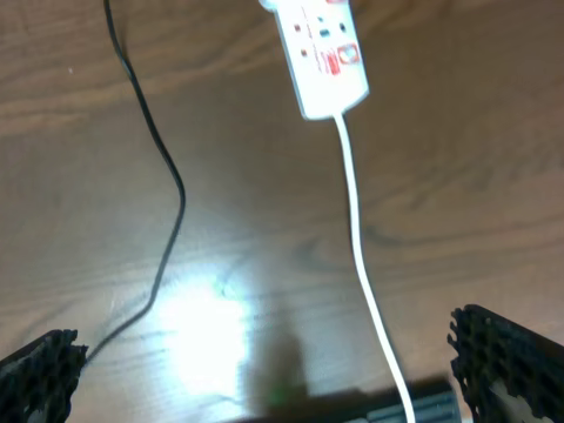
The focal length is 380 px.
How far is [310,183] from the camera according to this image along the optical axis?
0.394 m

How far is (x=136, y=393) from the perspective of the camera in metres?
0.416

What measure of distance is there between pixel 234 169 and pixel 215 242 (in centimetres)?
7.8

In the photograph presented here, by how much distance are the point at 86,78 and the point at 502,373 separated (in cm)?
38.9

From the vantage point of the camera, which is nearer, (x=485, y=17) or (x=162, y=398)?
(x=485, y=17)

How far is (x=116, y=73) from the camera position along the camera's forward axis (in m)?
0.350

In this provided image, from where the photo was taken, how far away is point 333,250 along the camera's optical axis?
1.346 ft

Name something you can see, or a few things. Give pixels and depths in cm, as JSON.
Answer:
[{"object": "socket", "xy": [323, 48], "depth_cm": 34.5}]

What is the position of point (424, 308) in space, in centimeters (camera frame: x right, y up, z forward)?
(15.7, -10.7, 43.5)

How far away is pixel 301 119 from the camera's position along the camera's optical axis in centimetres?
38.0

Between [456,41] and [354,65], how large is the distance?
0.114m

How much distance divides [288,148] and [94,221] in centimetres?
21.1

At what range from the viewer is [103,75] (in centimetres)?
34.9

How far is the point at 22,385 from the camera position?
7.4cm

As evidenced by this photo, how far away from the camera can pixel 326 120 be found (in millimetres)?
383

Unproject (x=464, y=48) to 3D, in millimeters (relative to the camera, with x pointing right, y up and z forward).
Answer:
(178, 159, 386)

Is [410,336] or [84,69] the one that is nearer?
[84,69]

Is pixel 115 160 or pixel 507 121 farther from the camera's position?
pixel 507 121
